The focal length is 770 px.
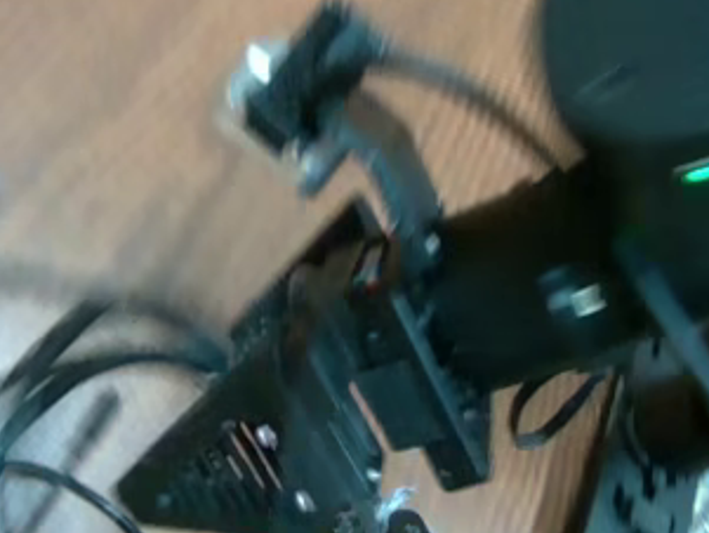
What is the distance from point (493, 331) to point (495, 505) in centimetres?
27.1

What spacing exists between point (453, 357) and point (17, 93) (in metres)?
0.342

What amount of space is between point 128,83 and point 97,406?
0.662ft

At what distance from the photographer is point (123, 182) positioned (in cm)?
44.8

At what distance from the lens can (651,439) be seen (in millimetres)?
447

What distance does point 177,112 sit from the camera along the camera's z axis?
0.481m

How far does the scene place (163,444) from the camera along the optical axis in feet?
0.705

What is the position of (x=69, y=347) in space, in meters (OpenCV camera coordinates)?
(-0.147, 0.042, 0.400)

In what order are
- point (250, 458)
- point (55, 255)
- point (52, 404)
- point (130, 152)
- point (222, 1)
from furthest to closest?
point (222, 1) > point (130, 152) > point (55, 255) > point (52, 404) > point (250, 458)

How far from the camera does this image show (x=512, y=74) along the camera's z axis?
0.609 metres

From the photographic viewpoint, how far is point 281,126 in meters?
0.209

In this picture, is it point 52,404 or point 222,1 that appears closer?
point 52,404

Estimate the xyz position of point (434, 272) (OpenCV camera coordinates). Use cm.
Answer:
(2.3, 0.2, 22.0)

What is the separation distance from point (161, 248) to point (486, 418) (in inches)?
10.64

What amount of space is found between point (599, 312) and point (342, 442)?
7.8 centimetres

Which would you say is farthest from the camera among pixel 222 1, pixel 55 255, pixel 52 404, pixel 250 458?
pixel 222 1

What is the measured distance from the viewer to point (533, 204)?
0.215 m

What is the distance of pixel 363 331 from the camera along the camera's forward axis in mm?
197

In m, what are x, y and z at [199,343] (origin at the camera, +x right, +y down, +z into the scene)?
(-0.085, 0.042, 0.426)

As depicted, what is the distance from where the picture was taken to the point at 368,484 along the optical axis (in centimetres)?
19.2

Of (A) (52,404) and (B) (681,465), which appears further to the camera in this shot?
(B) (681,465)

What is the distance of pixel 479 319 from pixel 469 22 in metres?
0.456
